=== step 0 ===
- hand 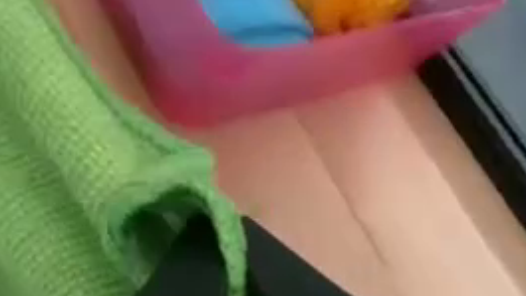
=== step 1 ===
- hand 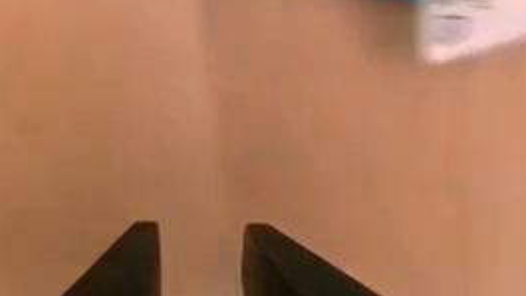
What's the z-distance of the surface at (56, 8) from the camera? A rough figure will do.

About 11 centimeters

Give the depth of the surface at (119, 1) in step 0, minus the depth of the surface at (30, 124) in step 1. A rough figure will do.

18 centimeters

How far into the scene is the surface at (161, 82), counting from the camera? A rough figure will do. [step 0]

About 28 centimeters

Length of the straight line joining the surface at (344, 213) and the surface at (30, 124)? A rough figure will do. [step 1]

About 6 centimeters

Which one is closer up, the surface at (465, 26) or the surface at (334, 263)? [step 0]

The surface at (334, 263)

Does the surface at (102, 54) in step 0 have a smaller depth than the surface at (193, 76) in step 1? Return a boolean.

False

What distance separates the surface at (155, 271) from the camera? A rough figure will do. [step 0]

About 8 centimeters

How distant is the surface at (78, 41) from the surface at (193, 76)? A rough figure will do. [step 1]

About 2 centimeters

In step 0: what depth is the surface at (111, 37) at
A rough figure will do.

About 30 centimeters

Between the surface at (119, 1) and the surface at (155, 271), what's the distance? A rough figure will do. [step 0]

About 23 centimeters

